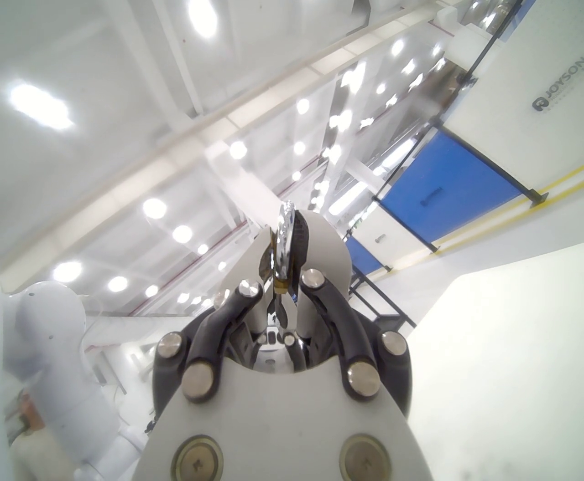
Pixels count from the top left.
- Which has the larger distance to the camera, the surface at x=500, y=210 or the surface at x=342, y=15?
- The surface at x=342, y=15.
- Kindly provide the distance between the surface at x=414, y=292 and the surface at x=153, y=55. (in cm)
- ~375 centimeters.
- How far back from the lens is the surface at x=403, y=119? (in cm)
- ~504 centimeters.
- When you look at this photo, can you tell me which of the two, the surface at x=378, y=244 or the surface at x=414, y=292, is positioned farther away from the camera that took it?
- The surface at x=378, y=244.
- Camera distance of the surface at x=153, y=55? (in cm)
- ~194 centimeters.
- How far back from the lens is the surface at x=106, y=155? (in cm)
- ~222 centimeters.
